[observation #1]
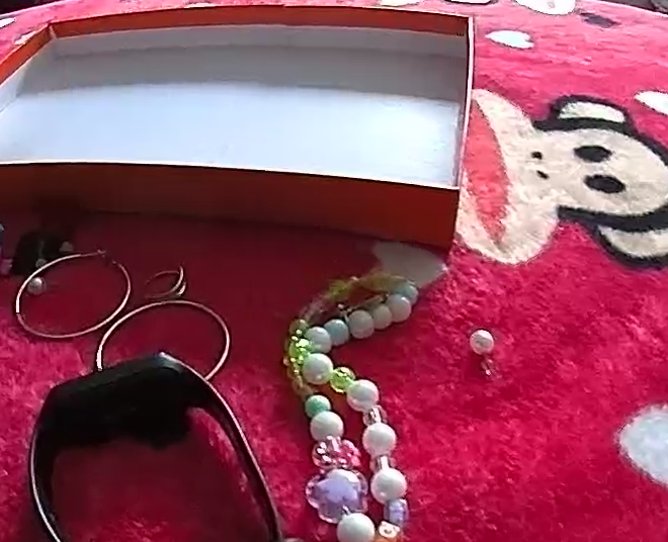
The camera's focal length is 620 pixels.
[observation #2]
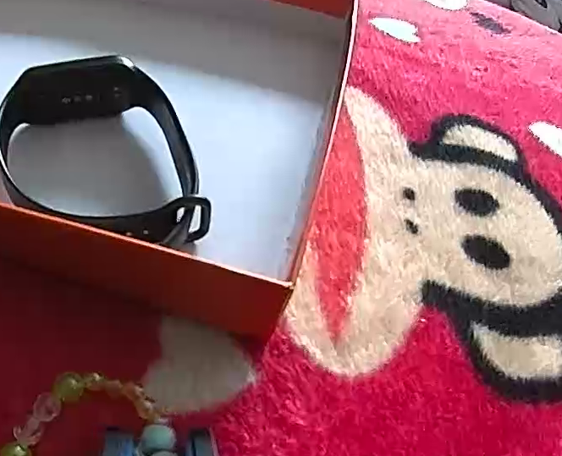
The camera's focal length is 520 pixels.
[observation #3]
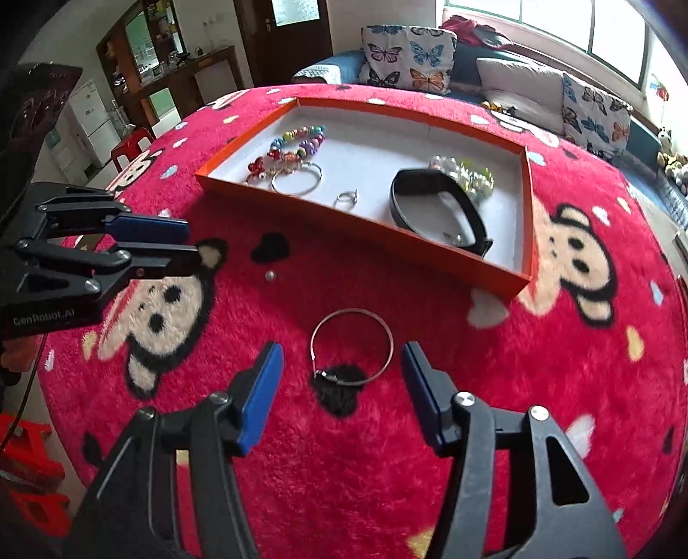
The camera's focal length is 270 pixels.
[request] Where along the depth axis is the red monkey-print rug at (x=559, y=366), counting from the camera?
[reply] The camera is 0.125 m from the red monkey-print rug at (x=559, y=366).
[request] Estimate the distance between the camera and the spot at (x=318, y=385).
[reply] Somewhere near 0.138 m.
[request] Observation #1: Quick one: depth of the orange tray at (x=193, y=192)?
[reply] Looks like 0.254 m.
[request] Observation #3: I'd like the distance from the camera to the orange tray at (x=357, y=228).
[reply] Roughly 0.175 m.
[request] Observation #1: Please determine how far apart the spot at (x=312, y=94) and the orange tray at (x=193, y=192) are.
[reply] Around 0.118 m, point to point.
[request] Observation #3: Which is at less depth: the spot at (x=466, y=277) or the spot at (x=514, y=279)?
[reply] The spot at (x=514, y=279) is closer.
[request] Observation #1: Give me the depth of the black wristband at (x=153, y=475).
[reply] The camera is 0.171 m from the black wristband at (x=153, y=475).
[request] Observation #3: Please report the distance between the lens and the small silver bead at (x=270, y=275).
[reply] Roughly 0.176 m from the viewpoint.
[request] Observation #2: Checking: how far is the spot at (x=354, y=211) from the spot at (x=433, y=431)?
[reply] Around 0.083 m, point to point.
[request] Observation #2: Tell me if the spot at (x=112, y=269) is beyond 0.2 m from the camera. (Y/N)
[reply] N
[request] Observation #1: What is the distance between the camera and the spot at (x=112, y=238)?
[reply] The camera is 0.261 m from the spot at (x=112, y=238).
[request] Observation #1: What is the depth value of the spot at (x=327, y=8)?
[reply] 0.373 m, roughly.
